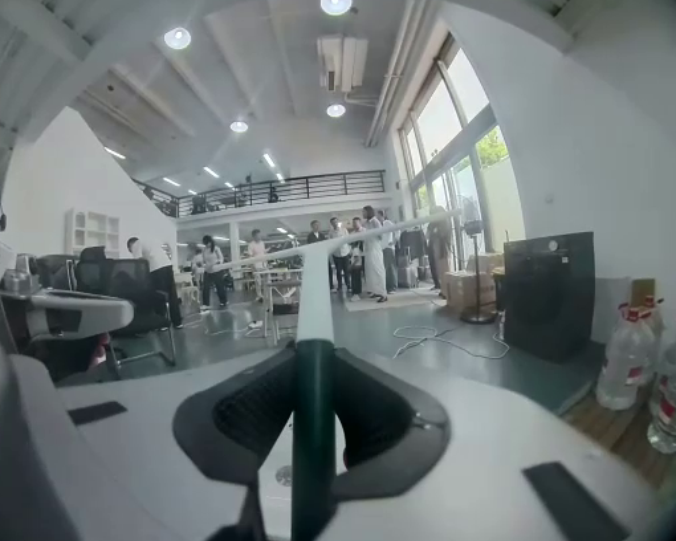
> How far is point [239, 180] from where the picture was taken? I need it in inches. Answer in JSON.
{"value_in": 234.5}
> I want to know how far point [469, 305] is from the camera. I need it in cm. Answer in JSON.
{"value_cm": 231.8}
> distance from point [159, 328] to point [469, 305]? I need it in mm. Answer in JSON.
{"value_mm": 3251}
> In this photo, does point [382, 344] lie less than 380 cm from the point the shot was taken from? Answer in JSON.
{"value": true}
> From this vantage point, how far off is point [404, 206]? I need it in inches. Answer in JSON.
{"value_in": 198.3}
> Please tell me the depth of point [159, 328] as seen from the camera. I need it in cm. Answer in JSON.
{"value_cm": 122.7}
